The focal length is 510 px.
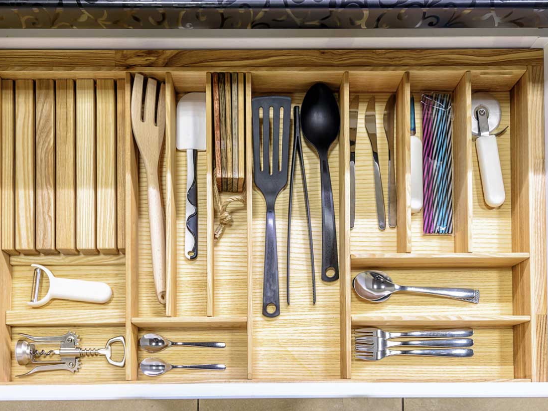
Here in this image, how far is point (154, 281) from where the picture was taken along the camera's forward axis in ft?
3.13

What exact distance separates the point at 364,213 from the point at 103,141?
1.72 ft

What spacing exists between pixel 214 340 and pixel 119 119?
464 millimetres

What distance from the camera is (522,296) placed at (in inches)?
38.0

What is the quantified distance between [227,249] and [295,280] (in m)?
0.15

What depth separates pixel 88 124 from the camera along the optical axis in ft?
3.14

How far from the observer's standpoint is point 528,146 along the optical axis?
94 cm

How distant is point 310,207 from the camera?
1028 millimetres

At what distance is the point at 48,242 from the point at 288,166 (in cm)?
48

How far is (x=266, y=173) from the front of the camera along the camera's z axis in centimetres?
100

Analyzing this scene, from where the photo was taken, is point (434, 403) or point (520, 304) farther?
point (434, 403)

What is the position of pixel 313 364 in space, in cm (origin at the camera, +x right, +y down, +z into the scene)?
(8, 31, 99)

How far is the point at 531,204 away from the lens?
3.06 feet

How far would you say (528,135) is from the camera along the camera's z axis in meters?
0.94

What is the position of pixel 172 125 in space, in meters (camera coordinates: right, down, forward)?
(-0.19, -0.15, 0.96)

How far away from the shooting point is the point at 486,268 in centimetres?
103

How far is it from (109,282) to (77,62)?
42cm

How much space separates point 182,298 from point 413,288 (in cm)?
45

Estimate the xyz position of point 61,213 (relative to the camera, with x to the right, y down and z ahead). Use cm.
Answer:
(-39, 1, 94)

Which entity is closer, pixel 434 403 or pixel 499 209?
pixel 499 209
